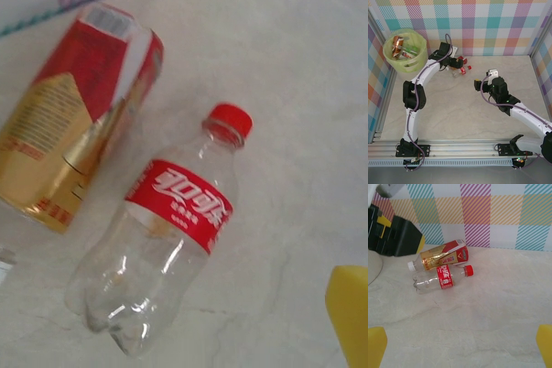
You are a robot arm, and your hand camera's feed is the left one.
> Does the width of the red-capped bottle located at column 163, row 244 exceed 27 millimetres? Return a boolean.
True
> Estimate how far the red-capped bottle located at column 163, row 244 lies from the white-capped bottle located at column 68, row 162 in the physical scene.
Straight line: 69 millimetres.
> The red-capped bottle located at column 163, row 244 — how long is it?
Roughly 157 millimetres at its longest.
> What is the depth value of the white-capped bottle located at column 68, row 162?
Depth: 199 millimetres.
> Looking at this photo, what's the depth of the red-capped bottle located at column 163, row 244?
Roughly 196 millimetres from the viewpoint.
